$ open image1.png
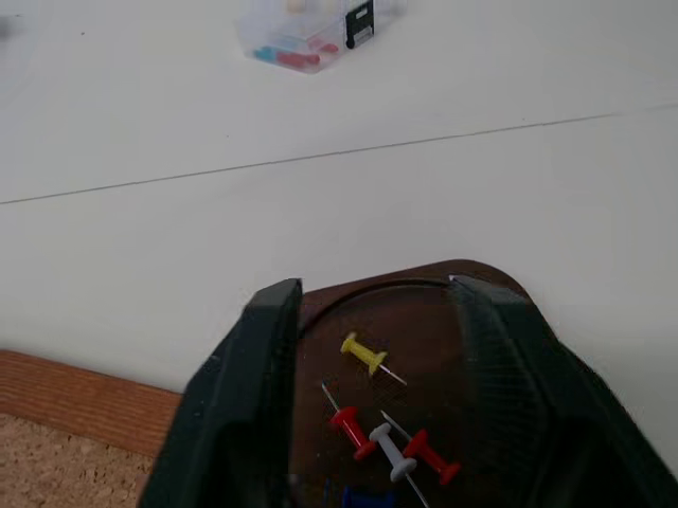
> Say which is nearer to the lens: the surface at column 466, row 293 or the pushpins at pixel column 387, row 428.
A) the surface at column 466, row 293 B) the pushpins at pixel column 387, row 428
A)
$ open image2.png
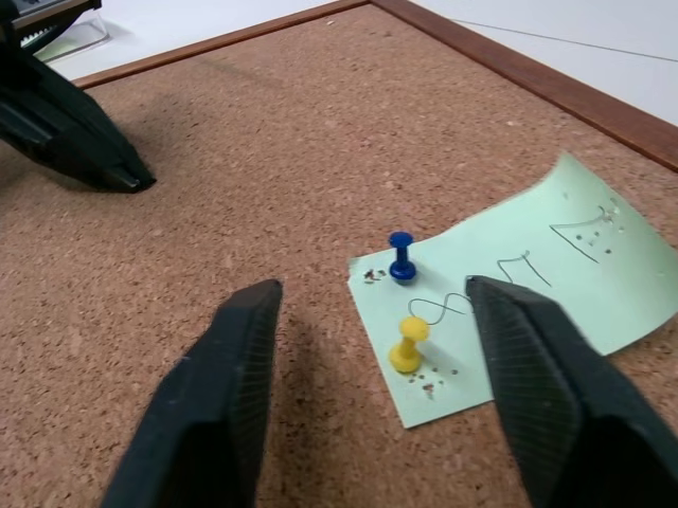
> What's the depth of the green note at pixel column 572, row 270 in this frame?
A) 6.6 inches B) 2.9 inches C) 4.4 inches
C)
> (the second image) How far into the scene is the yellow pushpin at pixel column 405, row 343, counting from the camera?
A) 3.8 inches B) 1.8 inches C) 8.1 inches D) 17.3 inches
A)
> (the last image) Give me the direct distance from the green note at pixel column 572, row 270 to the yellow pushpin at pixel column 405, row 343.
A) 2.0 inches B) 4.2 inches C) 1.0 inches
A)
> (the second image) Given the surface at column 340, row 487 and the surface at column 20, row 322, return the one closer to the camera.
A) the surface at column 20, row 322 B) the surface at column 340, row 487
B)
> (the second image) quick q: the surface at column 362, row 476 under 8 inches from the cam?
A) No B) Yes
B)
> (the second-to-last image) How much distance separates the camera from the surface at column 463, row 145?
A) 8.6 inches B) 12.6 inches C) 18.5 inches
A)
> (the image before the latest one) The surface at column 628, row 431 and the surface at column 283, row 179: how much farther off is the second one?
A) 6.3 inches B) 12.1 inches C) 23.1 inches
A)
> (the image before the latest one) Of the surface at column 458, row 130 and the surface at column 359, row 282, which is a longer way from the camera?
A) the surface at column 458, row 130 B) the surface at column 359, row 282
A)
